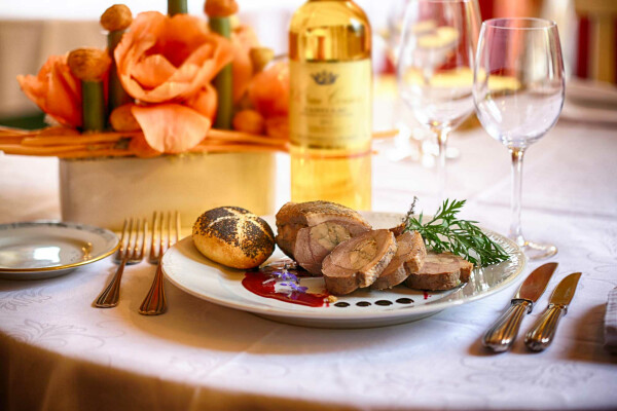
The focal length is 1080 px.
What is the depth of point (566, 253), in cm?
101.8
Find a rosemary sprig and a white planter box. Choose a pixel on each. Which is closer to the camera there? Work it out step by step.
Rosemary sprig: pixel (456, 234), depth ≈ 91.7 cm
White planter box: pixel (165, 186), depth ≈ 110.2 cm
Comparison: 91.7 < 110.2
Answer: rosemary sprig
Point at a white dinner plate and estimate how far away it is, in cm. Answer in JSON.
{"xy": [335, 314], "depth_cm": 79.8}
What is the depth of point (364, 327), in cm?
83.2
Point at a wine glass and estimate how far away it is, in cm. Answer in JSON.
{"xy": [518, 97], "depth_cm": 97.4}
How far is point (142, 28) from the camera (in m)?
1.060
